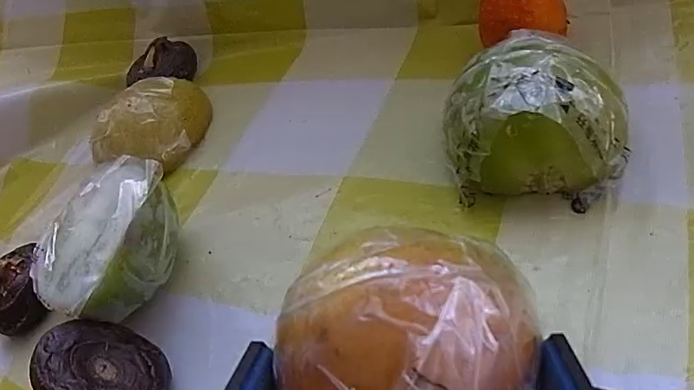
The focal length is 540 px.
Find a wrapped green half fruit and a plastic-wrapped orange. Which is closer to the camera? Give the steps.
Wrapped green half fruit: at (538, 127), depth: about 14.1 cm
Plastic-wrapped orange: at (408, 369), depth: about 9.6 cm
Compare the depths: 9.6 < 14.1
Closer: plastic-wrapped orange
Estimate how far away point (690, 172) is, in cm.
15.3
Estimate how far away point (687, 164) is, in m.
0.156
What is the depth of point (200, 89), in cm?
23.1
